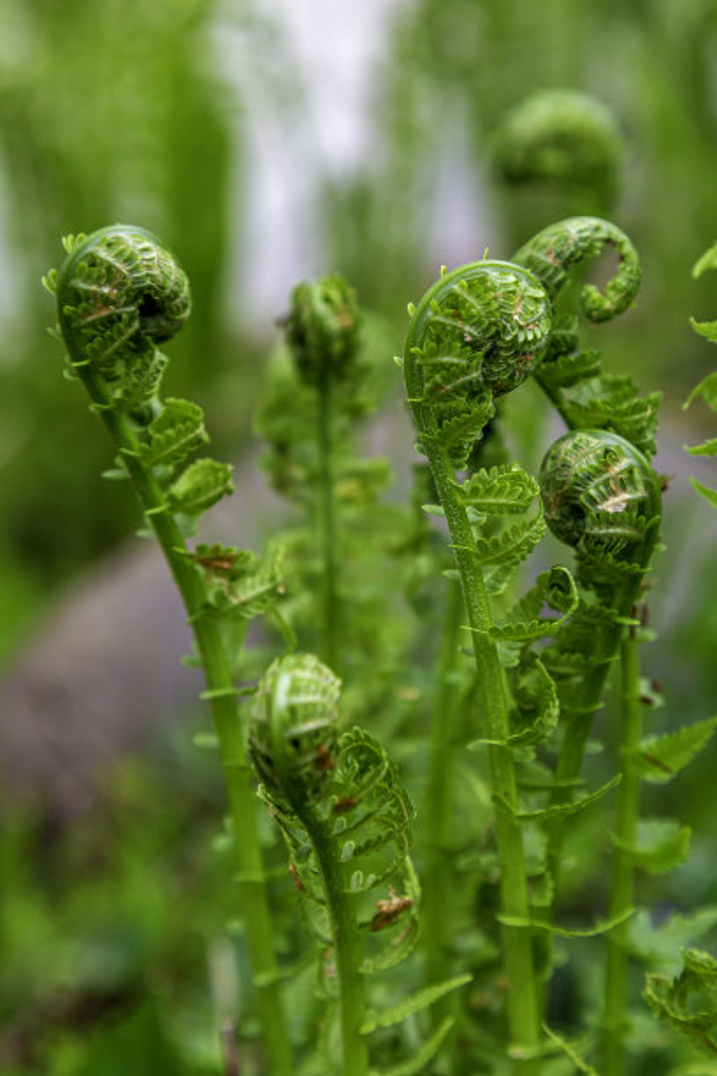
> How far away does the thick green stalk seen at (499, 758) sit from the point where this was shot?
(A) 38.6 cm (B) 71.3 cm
(A)
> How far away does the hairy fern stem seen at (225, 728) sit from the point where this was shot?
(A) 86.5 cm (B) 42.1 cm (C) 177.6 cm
(B)
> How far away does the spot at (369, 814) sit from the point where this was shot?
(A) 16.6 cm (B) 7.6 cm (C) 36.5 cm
(C)
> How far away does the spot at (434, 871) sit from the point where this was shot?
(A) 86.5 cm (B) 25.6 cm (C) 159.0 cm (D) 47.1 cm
(D)
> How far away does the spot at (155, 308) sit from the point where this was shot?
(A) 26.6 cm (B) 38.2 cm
(B)
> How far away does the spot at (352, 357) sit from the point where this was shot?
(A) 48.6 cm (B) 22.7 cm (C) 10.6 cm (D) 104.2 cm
(A)
